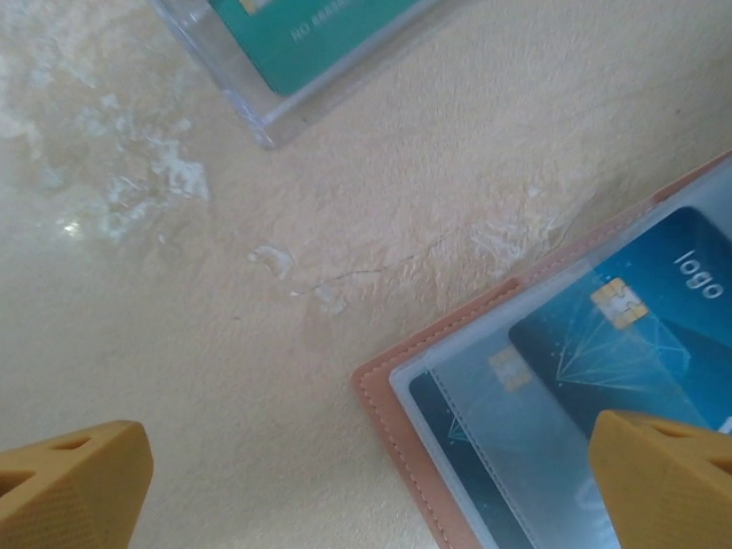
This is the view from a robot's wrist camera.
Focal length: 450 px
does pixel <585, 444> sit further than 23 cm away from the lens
no
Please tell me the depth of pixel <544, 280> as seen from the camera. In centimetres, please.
12.5
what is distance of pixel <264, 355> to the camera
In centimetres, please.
14.2
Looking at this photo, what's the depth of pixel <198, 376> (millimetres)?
145
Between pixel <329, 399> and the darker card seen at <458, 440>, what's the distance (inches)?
1.6
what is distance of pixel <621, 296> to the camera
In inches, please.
4.6
